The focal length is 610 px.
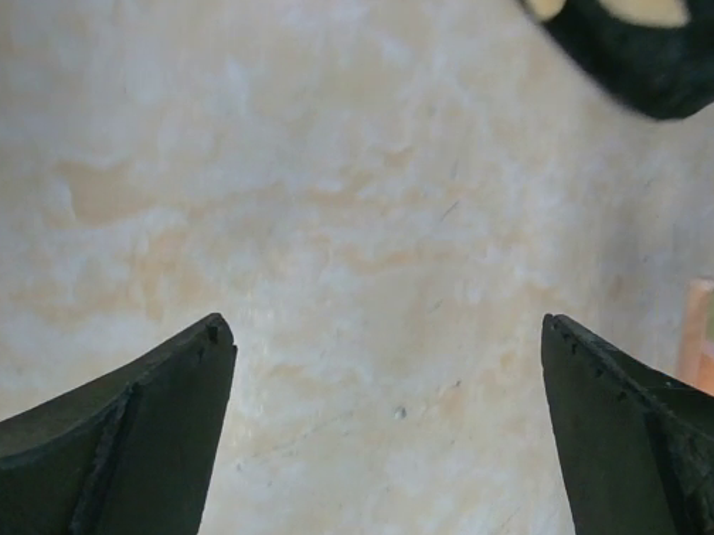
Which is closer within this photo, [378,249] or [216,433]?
[216,433]

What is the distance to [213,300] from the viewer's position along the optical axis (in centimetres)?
29.5

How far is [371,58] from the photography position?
12.52 inches

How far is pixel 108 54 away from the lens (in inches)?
10.16

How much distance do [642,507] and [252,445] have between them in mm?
251

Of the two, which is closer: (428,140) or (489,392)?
(428,140)

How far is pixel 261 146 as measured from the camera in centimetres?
29.6

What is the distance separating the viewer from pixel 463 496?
0.394 meters

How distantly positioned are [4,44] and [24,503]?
0.230 metres

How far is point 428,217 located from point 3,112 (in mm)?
211

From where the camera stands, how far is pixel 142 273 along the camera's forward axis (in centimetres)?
27.8

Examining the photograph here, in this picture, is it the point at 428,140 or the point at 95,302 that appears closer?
the point at 95,302

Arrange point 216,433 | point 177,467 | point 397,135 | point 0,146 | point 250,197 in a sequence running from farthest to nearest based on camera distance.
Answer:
point 397,135 → point 250,197 → point 0,146 → point 216,433 → point 177,467

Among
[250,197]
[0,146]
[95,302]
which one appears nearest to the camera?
[0,146]

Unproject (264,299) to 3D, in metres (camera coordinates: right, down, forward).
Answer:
(-0.046, 0.016, 0.308)

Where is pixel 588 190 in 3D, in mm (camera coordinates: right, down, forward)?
(160, -53, 413)

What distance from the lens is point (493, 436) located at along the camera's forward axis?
15.76 inches

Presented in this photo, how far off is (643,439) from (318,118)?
0.249 meters

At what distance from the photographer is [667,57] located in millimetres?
358

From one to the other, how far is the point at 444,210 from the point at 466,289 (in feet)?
0.171

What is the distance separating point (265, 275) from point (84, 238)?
0.084 meters

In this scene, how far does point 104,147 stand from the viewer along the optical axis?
263mm

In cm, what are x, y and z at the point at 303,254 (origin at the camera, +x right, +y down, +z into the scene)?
(-2.7, -0.7, 31.5)
